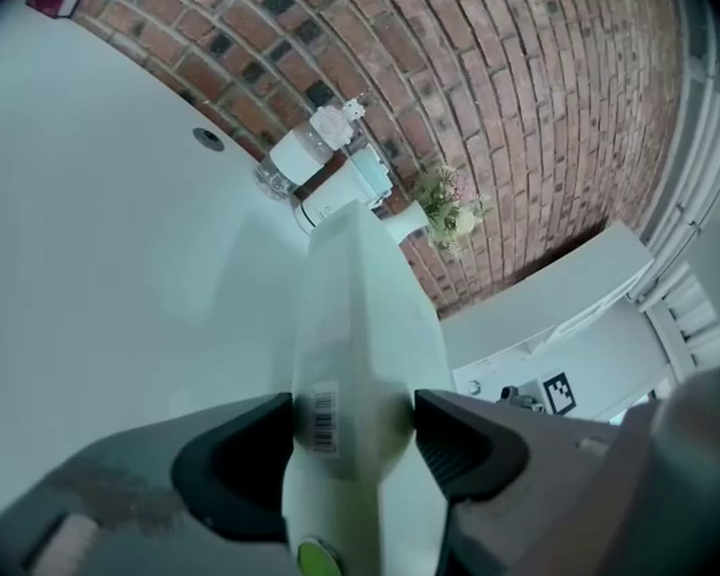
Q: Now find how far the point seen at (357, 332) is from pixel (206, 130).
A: 402 mm
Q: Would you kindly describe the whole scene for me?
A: The view is tilted, with a white surface on the left running along a reddish brick wall. A few containers and a vase of flowers stand near the wall, and a white cabinet or shelf is visible further back. In the foreground, two gripper fingers hold a large pale object.
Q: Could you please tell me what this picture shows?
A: A gripper with dark fingertips is holding a pale object with a barcode on it, above a white surface beside a brick wall.
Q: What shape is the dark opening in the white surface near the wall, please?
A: It is round.
